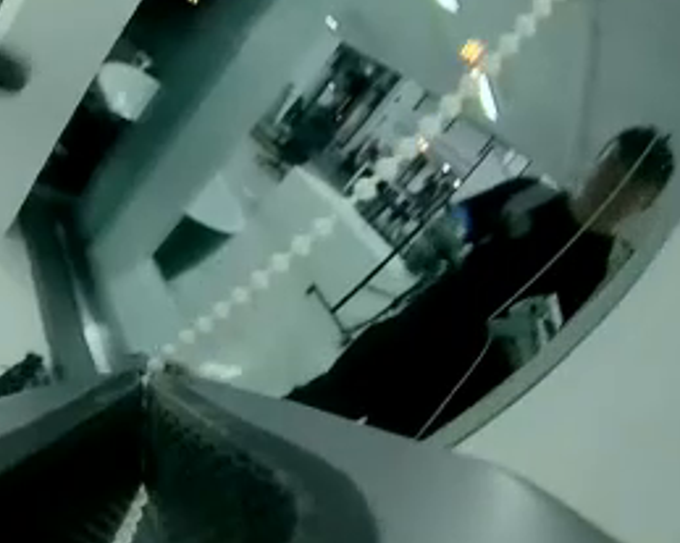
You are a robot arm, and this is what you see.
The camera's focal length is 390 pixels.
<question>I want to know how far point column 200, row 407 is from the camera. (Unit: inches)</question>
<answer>About 3.5 in</answer>
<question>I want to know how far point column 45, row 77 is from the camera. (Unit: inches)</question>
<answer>About 19.3 in</answer>
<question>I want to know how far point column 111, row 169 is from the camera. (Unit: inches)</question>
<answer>About 34.8 in</answer>
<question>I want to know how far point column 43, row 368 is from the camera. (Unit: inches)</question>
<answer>About 22.1 in</answer>
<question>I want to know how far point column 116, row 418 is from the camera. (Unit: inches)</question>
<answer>About 3.5 in</answer>
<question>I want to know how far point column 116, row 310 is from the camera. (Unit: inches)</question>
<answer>About 31.9 in</answer>
